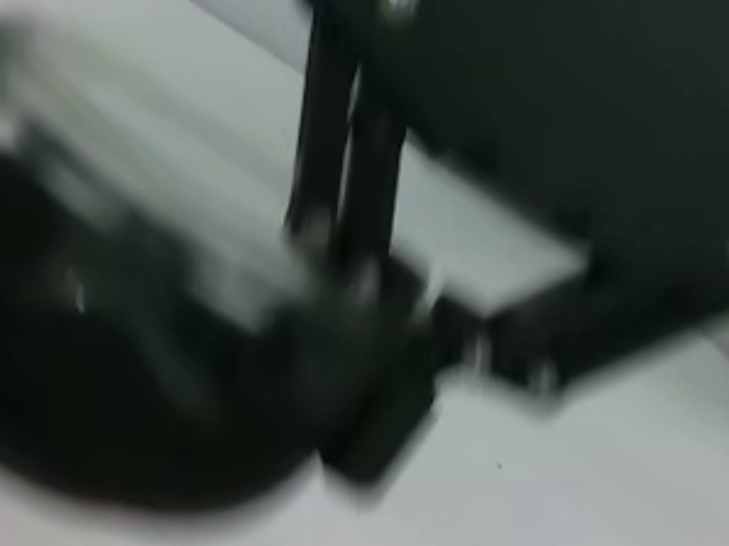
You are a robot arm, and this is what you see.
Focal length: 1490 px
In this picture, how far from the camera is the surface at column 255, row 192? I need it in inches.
25.6 in
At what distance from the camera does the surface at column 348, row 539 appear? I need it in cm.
44.5 cm
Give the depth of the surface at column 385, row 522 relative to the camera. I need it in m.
0.466 m
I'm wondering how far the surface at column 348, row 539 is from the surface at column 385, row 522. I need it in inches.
1.0 in
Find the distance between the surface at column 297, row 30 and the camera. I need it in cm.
88.7 cm
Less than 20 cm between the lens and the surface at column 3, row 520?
no
